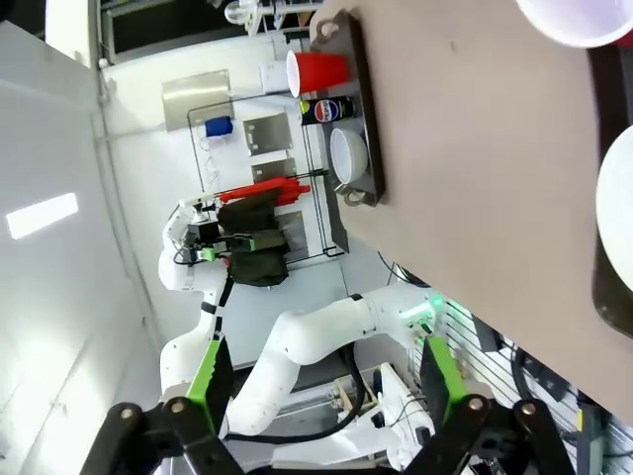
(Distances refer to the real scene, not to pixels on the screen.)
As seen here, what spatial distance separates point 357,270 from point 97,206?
9.181ft

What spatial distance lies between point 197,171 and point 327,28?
10.537ft

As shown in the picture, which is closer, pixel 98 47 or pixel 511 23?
pixel 511 23

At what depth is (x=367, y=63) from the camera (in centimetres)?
59.0

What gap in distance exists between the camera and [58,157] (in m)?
2.232

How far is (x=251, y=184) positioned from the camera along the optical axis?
3.751 meters

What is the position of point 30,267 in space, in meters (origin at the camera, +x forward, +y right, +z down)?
(1.749, -1.854, 0.141)

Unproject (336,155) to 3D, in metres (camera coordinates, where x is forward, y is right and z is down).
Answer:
(0.706, 0.031, -0.180)

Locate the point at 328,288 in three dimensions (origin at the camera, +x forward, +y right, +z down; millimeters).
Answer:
(4565, 93, 549)

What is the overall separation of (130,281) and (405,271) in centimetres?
334.1

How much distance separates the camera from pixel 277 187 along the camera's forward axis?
3.784 metres

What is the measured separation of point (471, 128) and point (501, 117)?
5.6 centimetres

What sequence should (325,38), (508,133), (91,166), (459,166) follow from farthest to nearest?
1. (91,166)
2. (325,38)
3. (459,166)
4. (508,133)

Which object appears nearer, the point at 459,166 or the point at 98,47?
the point at 459,166

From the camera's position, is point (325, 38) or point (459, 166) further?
point (325, 38)

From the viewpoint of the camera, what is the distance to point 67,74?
2.304 meters

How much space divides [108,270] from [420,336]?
3043 mm

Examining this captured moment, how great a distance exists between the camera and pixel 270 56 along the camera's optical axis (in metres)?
3.366

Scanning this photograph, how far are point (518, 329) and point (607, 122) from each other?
26.8cm

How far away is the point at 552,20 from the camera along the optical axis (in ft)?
0.455

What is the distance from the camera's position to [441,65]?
15.59 inches

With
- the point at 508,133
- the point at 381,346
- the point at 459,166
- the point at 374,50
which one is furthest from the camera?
the point at 381,346

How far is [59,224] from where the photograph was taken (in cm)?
219.6
